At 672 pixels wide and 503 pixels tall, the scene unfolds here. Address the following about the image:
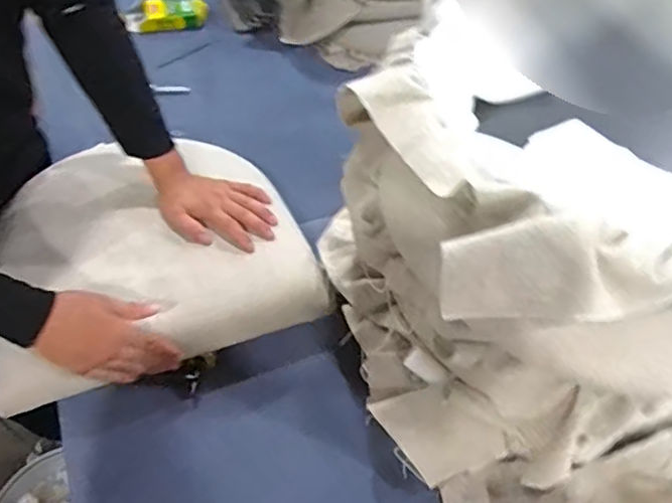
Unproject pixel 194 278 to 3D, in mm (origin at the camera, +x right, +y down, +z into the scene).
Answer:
(-195, 37, 846)

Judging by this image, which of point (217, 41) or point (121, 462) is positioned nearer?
point (121, 462)

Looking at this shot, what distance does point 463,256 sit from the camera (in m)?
0.50

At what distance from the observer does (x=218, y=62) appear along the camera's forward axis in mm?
1368

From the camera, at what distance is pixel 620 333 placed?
0.51 m

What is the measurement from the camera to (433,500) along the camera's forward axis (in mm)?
774

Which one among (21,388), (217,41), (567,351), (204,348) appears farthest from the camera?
(217,41)

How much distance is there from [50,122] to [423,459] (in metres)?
0.87

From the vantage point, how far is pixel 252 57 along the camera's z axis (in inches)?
53.64

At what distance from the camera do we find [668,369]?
1.782ft

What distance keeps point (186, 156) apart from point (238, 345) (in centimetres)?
37.6

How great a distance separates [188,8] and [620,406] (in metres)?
1.23

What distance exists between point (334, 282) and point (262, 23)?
82.4 cm

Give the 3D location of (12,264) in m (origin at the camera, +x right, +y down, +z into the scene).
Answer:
(-0.446, 0.017, 0.840)

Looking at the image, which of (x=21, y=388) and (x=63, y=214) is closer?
(x=21, y=388)

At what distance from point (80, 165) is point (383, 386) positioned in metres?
0.64

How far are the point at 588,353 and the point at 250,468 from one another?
44.3 cm

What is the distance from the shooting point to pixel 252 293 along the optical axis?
0.85m

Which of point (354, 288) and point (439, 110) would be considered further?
point (354, 288)

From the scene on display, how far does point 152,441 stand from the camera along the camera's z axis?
80.2 cm

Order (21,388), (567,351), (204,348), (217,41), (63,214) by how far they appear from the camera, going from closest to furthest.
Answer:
(567,351)
(21,388)
(204,348)
(63,214)
(217,41)

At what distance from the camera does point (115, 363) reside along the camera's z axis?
0.76m

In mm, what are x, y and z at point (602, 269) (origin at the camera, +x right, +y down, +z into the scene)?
(212, 14, 490)
